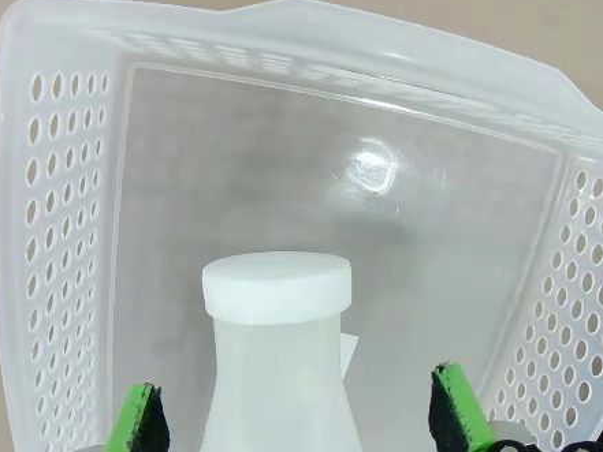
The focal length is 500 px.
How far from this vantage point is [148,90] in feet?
0.582

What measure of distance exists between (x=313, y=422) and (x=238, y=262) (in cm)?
6.2

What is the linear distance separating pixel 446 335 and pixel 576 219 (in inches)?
3.09

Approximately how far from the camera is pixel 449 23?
0.176 metres

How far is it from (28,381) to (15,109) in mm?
86

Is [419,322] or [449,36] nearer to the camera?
[449,36]

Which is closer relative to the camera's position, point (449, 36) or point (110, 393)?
point (449, 36)

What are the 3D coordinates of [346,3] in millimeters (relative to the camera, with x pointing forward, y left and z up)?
(173, -18, 83)

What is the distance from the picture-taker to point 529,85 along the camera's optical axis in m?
0.111

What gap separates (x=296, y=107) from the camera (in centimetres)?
18.3

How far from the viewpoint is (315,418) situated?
160 mm

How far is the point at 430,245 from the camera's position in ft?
0.666

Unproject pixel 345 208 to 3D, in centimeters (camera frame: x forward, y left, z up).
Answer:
(19.6, -1.7, 0.7)

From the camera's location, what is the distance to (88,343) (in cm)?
19.3

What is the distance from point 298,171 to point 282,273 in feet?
0.174

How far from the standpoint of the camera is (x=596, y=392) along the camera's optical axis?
6.03 inches

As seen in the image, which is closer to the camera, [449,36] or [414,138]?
[449,36]

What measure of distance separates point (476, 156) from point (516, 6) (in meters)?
0.065

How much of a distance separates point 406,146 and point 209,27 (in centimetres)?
10.5

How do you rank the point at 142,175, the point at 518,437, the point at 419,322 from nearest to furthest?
the point at 518,437
the point at 142,175
the point at 419,322

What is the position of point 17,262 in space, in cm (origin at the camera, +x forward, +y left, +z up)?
(12.3, 7.9, -1.0)

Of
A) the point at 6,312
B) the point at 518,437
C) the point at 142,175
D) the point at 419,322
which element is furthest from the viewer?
the point at 419,322

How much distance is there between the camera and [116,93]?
0.567ft
